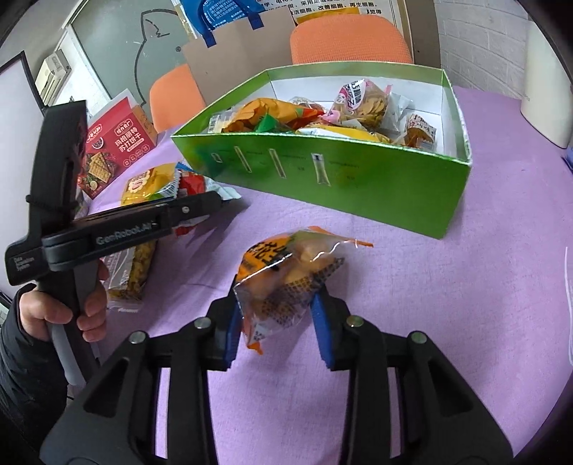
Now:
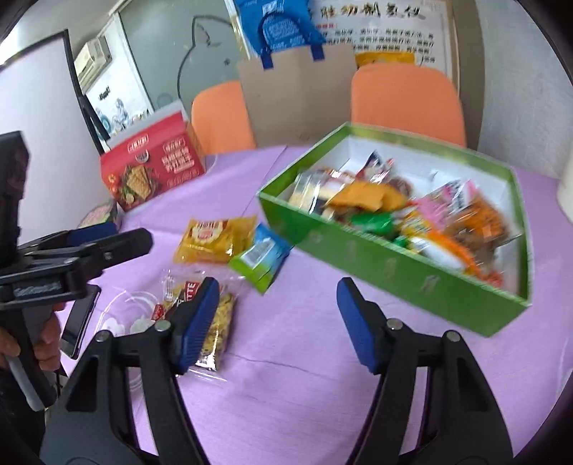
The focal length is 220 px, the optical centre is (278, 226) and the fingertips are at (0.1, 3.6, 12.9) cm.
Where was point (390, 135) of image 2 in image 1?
[309, 69]
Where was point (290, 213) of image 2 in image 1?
[193, 140]
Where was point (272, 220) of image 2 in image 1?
[186, 155]
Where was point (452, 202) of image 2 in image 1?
[352, 100]
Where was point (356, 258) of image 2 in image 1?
[249, 162]
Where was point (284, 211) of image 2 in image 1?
[189, 140]
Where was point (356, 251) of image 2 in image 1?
[246, 154]
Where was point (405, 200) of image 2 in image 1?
[302, 109]
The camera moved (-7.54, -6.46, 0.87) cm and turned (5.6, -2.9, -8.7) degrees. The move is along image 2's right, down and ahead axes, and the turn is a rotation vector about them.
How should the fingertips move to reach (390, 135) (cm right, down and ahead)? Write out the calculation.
Same point in image 1: (309, 69)
Lens distortion: too large to triangulate
Depth ≈ 26.0 cm
Right of the camera ≈ 15.7 cm
Down from the camera ≈ -12.8 cm
From the fingertips = (right, down, depth) − fingertips = (15.7, -12.8, 26.0) − (0.1, 3.6, 12.9) = (15.6, -16.4, 13.1) cm
Between the fingers? no
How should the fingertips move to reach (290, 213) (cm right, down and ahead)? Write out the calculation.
Same point in image 1: (193, 140)
Lens distortion: too large to triangulate
Depth ≈ 20.7 cm
Right of the camera = (x − centre x) × depth / focal length = (290 − 278) × 20.7 / 220 = 1.1 cm
Down from the camera = (y − centre y) × depth / focal length = (213 − 226) × 20.7 / 220 = -1.2 cm
From the fingertips = (right, down, depth) − fingertips = (1.1, -1.2, 20.7) − (0.1, 3.6, 12.9) = (1.0, -4.8, 7.8) cm
Between the fingers? no
